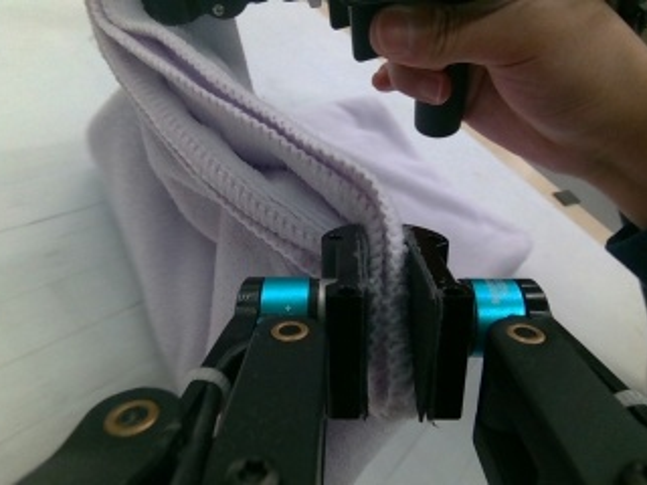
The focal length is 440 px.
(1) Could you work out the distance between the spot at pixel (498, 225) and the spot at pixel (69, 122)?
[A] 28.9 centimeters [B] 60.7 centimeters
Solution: [A] 28.9 centimeters
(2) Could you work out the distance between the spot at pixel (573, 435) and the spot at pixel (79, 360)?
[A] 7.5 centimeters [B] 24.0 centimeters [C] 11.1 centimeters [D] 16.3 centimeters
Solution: [D] 16.3 centimeters
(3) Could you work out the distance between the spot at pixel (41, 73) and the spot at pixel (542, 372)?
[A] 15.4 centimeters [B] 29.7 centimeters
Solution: [B] 29.7 centimeters
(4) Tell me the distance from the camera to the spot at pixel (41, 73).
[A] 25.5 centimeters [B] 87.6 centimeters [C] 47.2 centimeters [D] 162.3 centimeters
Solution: [A] 25.5 centimeters
